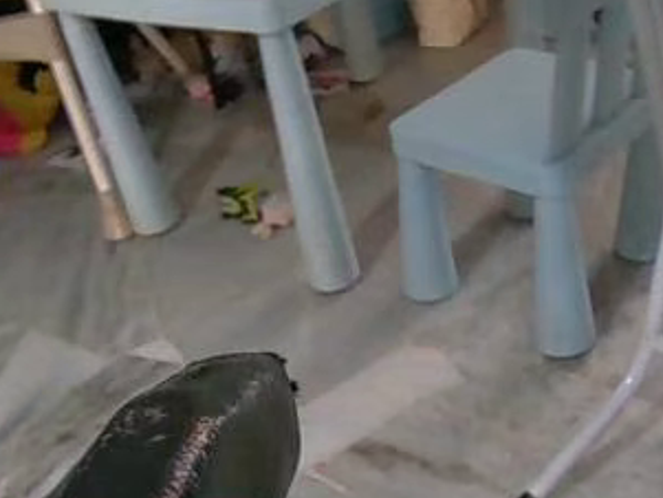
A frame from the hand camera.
**Question:** Between the spot at pixel (556, 318) and the spot at pixel (120, 89), how far is it (cm)?
**Answer:** approx. 80.4 centimeters

**Question:** Distance from camera to the spot at pixel (582, 258): does it exceed 250 centimeters?
**Answer:** nope

**Question:** Measure the spot at pixel (571, 351) to the spot at pixel (406, 265), straight line. Report lengths in cm.
**Answer:** approx. 28.2 centimeters

